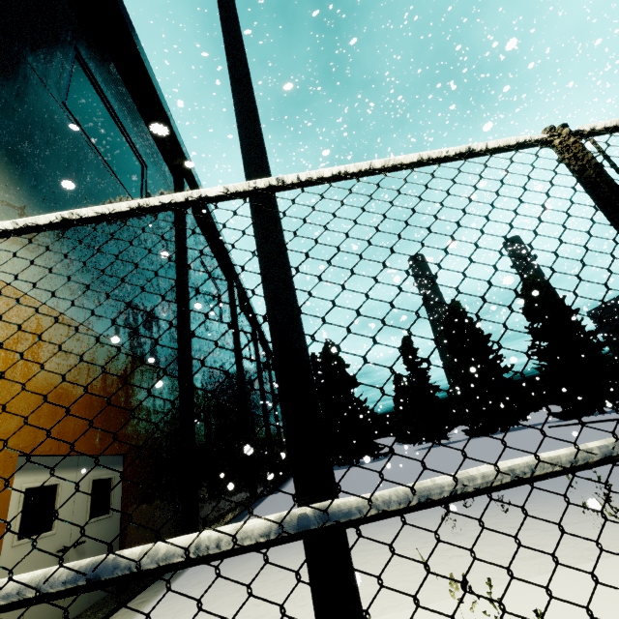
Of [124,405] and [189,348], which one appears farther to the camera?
[189,348]

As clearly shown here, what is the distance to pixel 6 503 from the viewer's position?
14.0ft

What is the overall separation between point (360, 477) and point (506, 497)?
12.2m

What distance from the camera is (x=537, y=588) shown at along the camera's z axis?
2967 millimetres

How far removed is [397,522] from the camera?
22.6 ft

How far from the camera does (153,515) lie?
780cm

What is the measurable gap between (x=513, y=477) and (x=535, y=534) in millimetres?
5218

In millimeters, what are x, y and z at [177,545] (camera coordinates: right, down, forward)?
(-435, 776, 1020)

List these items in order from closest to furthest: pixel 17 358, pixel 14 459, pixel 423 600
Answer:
1. pixel 423 600
2. pixel 14 459
3. pixel 17 358

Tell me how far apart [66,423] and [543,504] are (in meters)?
9.00

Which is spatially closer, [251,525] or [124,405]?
[251,525]

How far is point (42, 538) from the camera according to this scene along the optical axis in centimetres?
486

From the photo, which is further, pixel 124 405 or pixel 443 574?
pixel 124 405

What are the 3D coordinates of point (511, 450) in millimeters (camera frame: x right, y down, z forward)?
(9646, 6732, 14805)

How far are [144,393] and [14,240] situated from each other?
4.81 meters

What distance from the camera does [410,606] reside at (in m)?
3.42

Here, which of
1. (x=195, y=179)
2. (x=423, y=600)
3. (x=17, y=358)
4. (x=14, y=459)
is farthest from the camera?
(x=195, y=179)

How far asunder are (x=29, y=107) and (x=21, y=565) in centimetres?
807

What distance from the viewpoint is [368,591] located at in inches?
157

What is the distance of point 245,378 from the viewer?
21266 mm

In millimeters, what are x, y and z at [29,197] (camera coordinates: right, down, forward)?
(-5209, -2078, 5758)

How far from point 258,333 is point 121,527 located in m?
28.6

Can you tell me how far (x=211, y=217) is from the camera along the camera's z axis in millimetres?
17984
